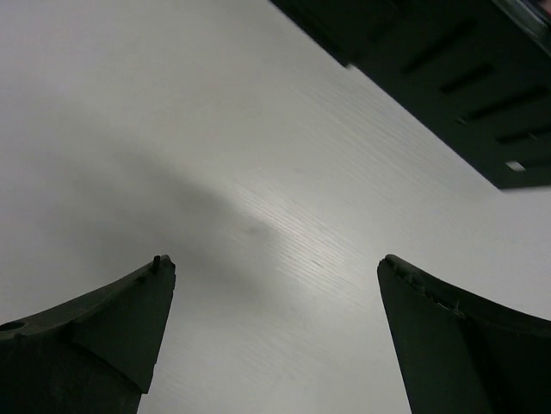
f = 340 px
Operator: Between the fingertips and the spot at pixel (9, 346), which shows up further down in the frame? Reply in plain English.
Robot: In the frame, the spot at pixel (9, 346) appears further down.
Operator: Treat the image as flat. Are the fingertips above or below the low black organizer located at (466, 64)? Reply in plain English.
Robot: The fingertips appear below the low black organizer located at (466, 64) in the image.
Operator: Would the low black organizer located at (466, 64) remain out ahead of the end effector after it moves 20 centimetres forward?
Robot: No
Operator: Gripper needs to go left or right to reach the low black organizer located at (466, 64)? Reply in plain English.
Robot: With the gripper as reference, the low black organizer located at (466, 64) sits to the right.
